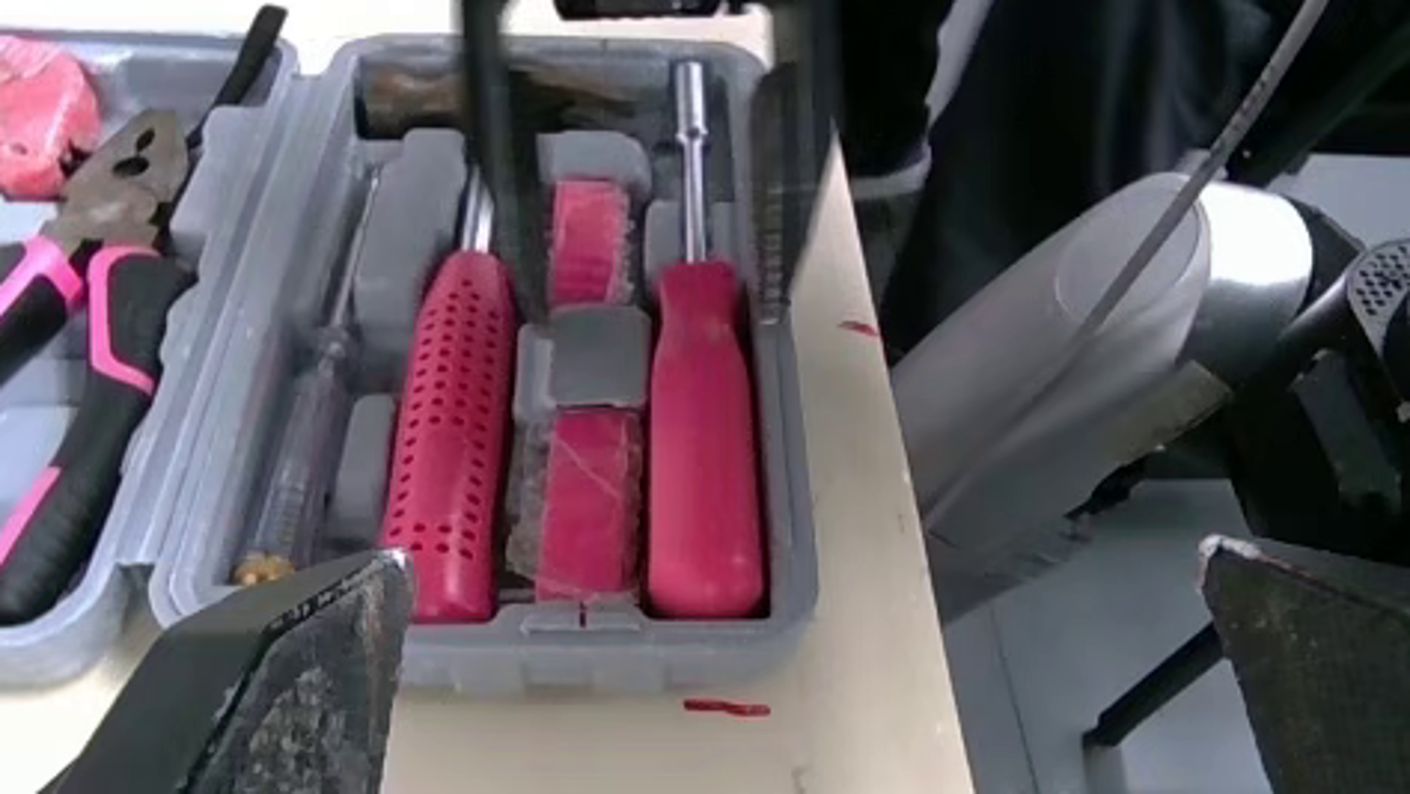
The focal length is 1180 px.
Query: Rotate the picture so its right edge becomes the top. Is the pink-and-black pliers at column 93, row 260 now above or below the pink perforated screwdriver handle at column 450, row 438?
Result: below
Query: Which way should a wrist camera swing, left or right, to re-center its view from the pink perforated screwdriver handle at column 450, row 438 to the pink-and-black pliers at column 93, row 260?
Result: left
